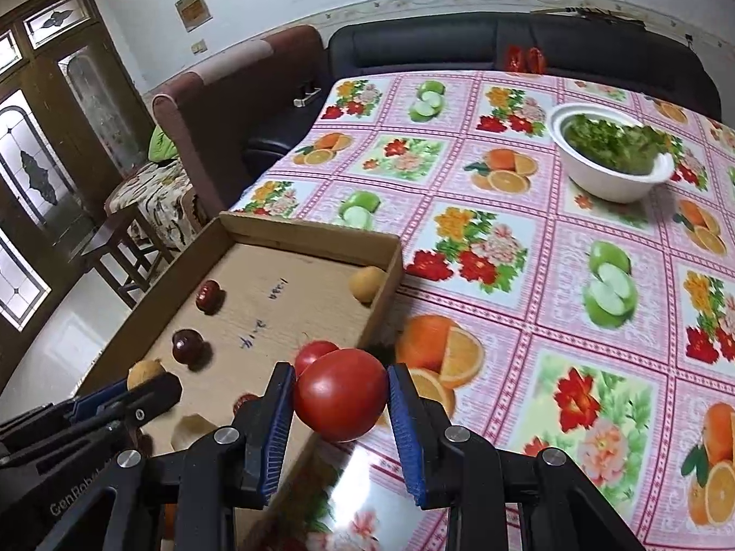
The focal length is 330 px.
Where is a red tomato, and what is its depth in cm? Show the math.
Location: (340, 396)
Endpoints: (312, 364), (375, 423)
Span in pixels = sqrt((375 - 312)^2 + (423 - 364)^2) = 86 px
Real span: about 3.0 cm
Depth = focal length * real span / span in pixels = 330 * 3.0 / 86 = 11.5 cm
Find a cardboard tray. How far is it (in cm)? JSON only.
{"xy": [283, 274], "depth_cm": 29.5}
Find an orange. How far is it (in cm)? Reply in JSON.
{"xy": [463, 354], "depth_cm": 20.5}
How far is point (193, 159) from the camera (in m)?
1.211
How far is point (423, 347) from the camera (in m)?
0.217
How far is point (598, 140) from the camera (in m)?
0.232
